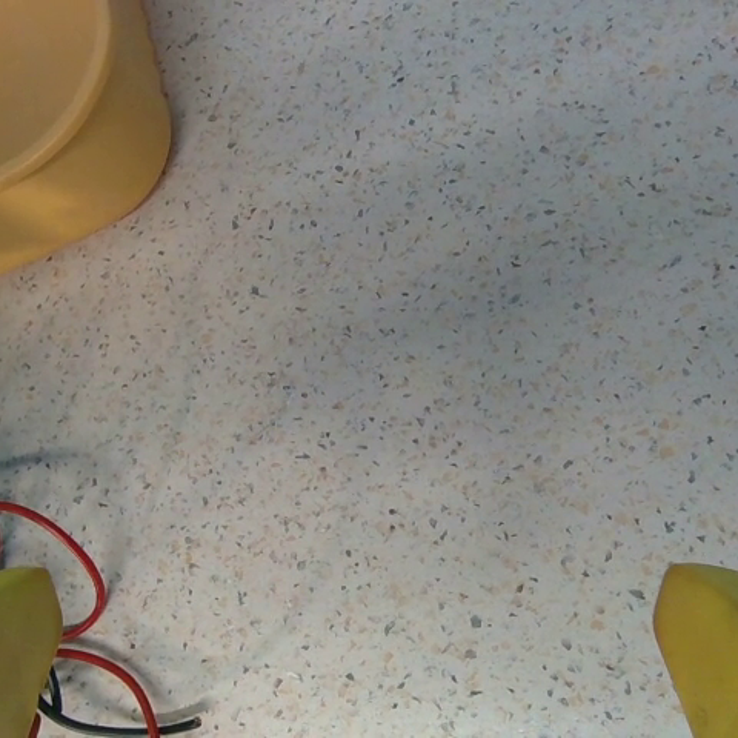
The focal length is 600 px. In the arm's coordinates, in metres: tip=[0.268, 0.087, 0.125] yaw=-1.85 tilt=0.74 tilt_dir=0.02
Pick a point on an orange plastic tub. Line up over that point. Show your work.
Orange plastic tub: at (11, 119)
Spot straight below the gripper: (445, 555)
Gap right in the image ≈ -0.196 m
Gap up in the image ≈ 0.200 m
Image right, in the arm's axes = (cos(yaw), sin(yaw)) = (cos(-1.85), sin(-1.85)) = (-0.276, -0.961)
Image up, in the arm's axes = (-sin(yaw), cos(yaw)) = (0.961, -0.276)
Move = gap right · image right + gap up · image up = -0.196 · (-0.276, -0.961) + 0.200 · (0.961, -0.276) = (0.246, 0.133) m
New position = tip + move = (0.268, 0.087) + (0.246, 0.133) = (0.514, 0.220) m
Distance to move = √(0.246² + 0.133²) = 0.280 m
Lined up before moving (within 0.02 m)? 0.280 ≥ 0.02, so no
